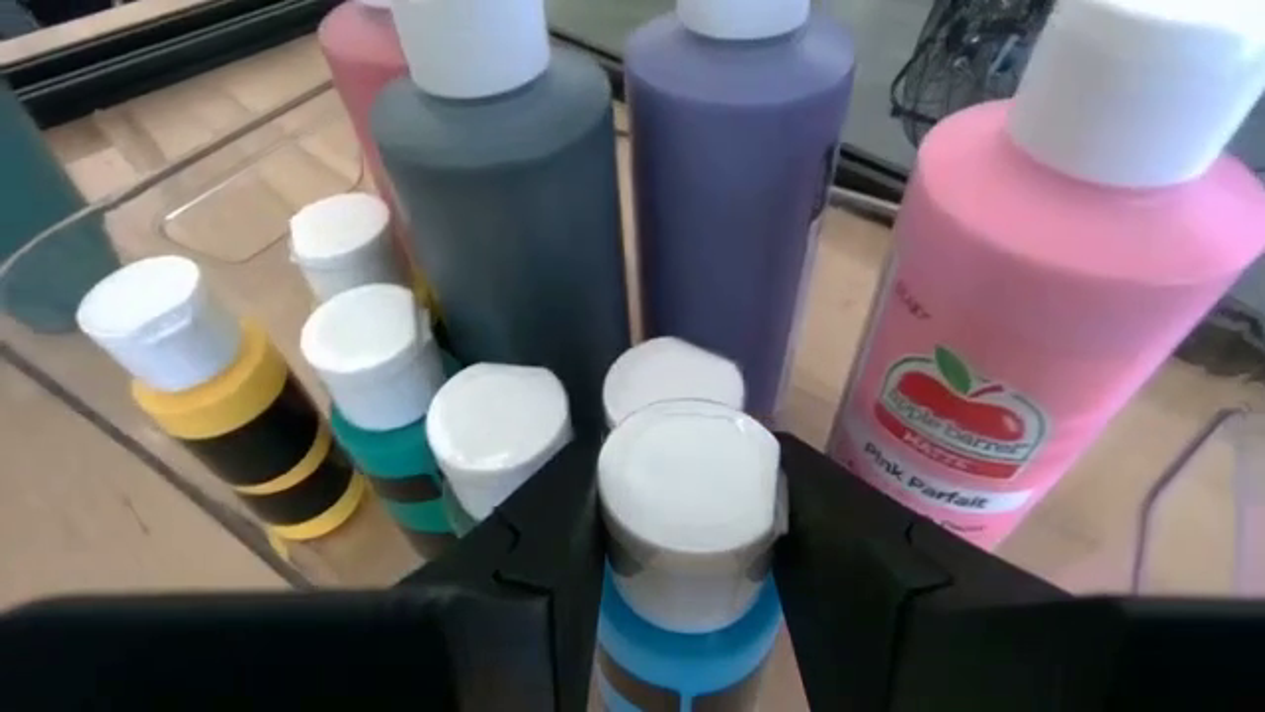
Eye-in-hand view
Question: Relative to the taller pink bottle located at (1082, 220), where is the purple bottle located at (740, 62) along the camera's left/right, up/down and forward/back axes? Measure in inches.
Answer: 1.6 in to the left / 1.5 in up / 1.5 in forward.

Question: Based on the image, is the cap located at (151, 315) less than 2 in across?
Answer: Yes.

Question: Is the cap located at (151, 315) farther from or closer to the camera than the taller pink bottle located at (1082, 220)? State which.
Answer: Farther.

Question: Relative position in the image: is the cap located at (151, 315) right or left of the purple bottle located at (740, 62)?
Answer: Left.

